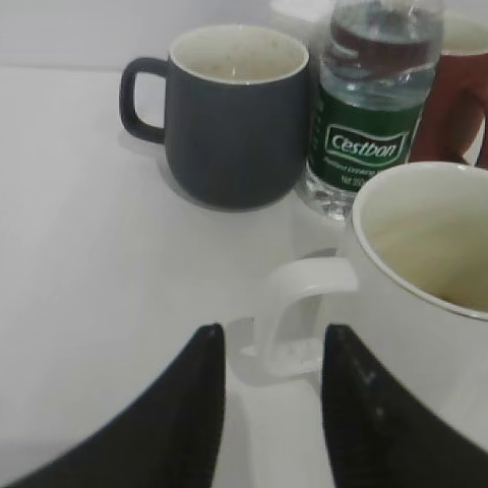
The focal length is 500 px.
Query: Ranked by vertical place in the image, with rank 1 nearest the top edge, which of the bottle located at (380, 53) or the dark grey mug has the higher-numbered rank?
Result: the dark grey mug
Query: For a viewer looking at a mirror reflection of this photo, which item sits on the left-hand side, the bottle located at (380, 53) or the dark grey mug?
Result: the bottle
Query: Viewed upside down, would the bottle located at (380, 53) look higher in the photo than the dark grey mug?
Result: no
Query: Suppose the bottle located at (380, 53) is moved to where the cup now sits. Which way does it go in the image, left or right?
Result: right
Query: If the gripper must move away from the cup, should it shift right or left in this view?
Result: left
